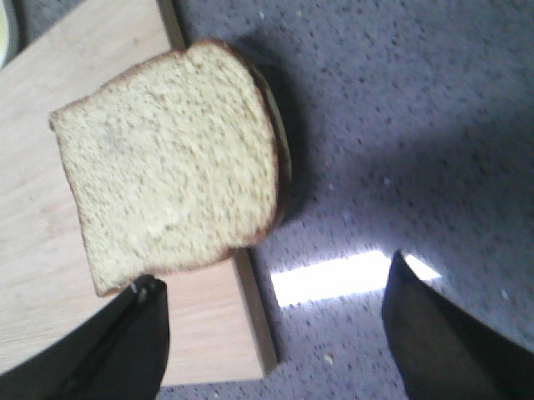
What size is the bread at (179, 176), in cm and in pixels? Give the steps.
Physical span ≈ 11.4 cm
Opposite edges: (147, 60), (205, 265)
Apparent span = sqrt((205 - 147)^2 + (265 - 60)^2) = 213 px
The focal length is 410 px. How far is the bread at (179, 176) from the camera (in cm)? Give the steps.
Distance from the camera = focal length * physical span / apparent span = 410 * 11.4 / 213 = 21.9 cm
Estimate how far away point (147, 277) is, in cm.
11.3
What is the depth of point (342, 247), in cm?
21.3
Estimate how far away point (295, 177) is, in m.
0.22
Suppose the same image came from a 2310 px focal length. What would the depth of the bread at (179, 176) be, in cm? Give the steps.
Distance from the camera = focal length * physical span / apparent span = 2310 * 11.4 / 213 = 123.6 cm
